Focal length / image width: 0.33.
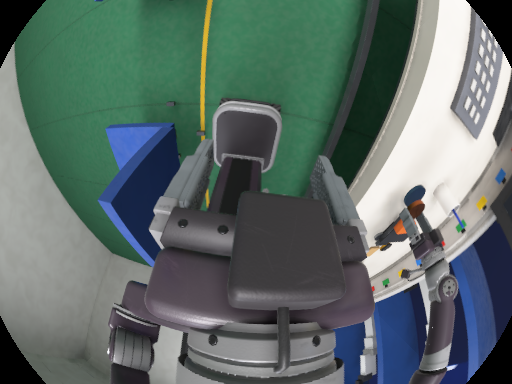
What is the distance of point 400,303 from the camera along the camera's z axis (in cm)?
122.2

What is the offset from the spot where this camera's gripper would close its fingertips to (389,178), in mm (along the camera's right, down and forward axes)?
(362, -7, 219)

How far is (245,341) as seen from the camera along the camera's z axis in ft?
0.116

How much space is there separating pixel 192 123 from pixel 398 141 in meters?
1.236

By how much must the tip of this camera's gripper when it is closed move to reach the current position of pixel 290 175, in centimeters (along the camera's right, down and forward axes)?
(28.9, -11.2, 129.8)

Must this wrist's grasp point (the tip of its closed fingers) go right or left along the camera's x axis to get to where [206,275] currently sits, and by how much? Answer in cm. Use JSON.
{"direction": "left", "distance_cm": 2.6}

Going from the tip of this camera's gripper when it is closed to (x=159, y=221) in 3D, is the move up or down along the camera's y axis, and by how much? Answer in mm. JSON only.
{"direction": "down", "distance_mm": 46}

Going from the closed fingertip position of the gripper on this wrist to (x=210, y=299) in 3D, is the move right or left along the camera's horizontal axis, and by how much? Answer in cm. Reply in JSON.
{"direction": "left", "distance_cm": 2.4}

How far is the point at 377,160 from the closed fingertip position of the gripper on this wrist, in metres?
0.391

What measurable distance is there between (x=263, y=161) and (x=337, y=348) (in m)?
2.886

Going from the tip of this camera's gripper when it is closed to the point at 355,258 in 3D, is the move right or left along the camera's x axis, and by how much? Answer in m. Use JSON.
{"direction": "right", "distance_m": 0.037}

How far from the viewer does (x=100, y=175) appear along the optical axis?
1533 mm

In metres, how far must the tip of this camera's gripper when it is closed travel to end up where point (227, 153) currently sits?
0.930

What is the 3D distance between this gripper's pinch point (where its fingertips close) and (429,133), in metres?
0.466

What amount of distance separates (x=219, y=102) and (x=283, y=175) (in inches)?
31.19

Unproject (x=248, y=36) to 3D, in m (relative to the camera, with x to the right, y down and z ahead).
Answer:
(-0.044, -0.918, 0.717)

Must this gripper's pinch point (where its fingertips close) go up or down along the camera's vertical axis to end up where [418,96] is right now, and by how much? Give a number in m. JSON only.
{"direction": "up", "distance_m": 0.178}

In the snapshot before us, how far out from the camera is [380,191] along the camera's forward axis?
410 mm

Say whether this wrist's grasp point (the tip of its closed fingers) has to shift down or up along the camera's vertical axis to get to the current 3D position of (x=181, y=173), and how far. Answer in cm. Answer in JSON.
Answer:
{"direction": "down", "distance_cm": 1.8}

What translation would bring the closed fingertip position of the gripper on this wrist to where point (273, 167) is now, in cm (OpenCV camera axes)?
(13.6, -17.2, 124.9)
